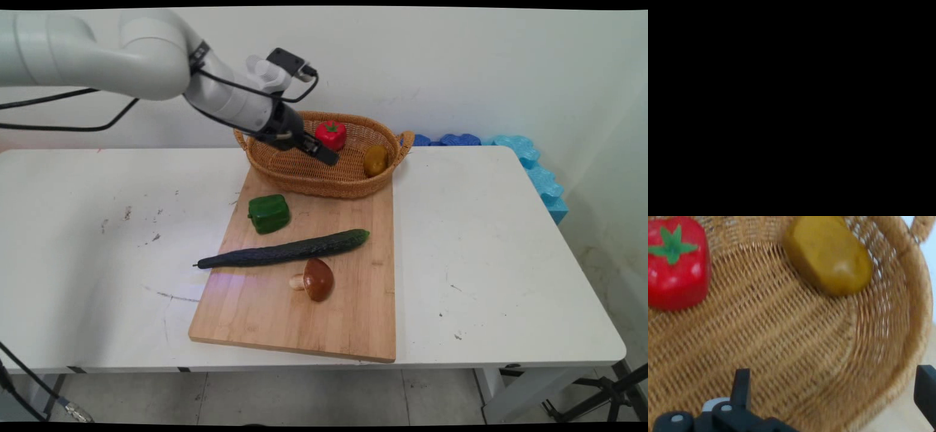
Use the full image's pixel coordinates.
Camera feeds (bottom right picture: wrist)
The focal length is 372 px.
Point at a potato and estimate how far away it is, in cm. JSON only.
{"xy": [830, 251], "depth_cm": 32.8}
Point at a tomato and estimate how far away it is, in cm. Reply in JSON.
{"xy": [670, 261], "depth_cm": 30.4}
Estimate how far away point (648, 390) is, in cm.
32.5
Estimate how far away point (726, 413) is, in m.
0.14
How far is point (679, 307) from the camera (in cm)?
33.1
